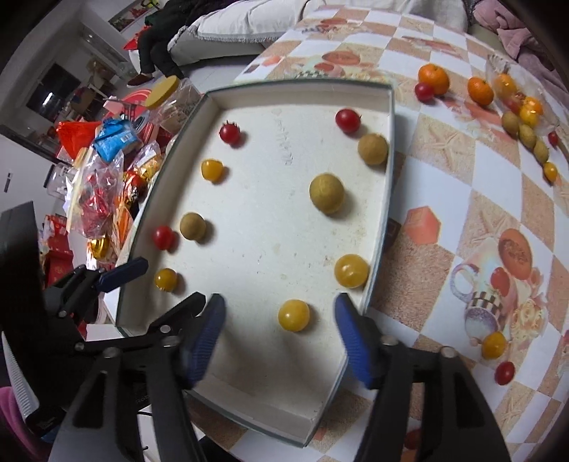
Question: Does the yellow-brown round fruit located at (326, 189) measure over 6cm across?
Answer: No.

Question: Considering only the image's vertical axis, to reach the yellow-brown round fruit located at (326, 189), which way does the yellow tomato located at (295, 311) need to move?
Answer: Up.

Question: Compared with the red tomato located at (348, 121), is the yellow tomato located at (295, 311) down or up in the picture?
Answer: Down.

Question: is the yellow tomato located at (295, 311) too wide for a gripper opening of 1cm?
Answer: Yes.

